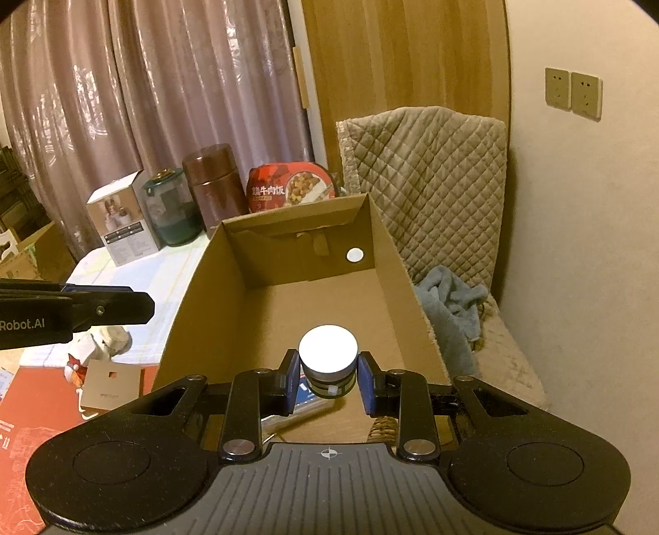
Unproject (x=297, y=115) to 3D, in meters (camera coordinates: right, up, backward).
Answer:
(-0.143, 0.803, -1.297)

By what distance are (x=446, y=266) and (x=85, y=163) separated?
6.109 ft

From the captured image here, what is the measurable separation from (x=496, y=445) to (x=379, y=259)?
1.205 feet

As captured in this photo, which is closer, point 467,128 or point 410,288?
point 410,288

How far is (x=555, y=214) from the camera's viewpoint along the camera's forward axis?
572 mm

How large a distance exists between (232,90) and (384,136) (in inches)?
39.12

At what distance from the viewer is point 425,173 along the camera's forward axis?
0.648 meters

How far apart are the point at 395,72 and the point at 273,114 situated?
0.942m

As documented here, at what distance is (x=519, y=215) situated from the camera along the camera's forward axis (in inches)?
28.37

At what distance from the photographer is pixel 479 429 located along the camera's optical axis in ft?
0.197

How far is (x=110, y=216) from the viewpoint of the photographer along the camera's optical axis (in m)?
0.562

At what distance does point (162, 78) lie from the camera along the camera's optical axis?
1.080 metres

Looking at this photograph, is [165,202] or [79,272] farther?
[79,272]

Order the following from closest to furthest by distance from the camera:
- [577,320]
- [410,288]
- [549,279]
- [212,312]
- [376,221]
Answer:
[410,288] < [212,312] < [376,221] < [577,320] < [549,279]

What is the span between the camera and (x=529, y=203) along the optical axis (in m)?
0.662

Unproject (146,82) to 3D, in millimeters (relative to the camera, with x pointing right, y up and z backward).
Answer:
(-877, 980, -1059)

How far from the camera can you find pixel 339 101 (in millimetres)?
591

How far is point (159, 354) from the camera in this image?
0.408 m

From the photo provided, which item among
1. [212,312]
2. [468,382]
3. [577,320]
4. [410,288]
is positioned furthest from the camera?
[577,320]

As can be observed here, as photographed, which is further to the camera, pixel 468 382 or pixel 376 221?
pixel 376 221

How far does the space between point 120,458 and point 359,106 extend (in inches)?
27.99

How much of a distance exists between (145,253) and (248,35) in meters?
1.131

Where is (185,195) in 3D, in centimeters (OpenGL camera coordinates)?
(-31.7, 20.1, -61.5)
